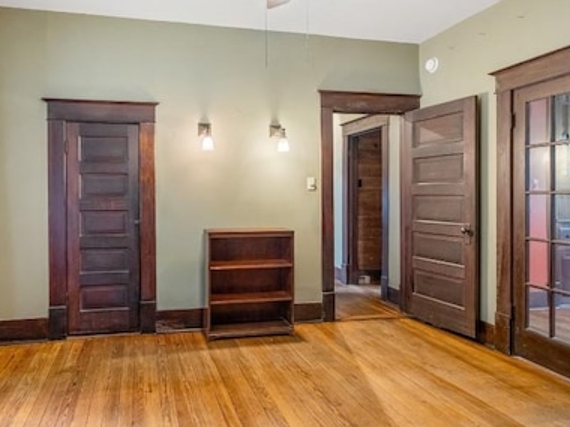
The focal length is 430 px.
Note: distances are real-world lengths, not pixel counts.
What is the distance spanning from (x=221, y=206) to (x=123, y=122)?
1212mm

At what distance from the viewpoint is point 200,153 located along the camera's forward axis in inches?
157

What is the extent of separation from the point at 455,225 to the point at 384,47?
1.99 meters

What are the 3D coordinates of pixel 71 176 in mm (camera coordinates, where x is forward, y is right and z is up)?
(3583, -1924, 336)

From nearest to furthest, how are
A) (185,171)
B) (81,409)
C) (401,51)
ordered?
(81,409) < (185,171) < (401,51)

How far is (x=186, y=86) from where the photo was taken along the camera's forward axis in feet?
12.8

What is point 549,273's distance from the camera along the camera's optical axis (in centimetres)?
351

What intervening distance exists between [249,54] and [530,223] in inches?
111

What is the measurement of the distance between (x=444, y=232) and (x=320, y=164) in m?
1.34

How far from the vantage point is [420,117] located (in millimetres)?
4510

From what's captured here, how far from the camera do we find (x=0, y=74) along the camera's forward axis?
3349 mm

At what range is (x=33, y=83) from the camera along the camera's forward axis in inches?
136

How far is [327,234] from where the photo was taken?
448 centimetres

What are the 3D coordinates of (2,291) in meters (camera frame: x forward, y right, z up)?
(3.47, -2.47, -0.68)

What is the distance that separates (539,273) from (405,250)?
4.39 feet

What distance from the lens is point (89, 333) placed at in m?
3.71

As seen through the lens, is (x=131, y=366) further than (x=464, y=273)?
No

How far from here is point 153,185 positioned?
12.6 feet

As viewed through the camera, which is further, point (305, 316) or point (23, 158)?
point (305, 316)

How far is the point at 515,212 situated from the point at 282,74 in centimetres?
238

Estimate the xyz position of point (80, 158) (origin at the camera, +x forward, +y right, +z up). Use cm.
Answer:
(360, -185, 50)

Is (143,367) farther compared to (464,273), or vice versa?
(464,273)

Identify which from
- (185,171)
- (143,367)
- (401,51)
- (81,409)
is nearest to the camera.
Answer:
(81,409)
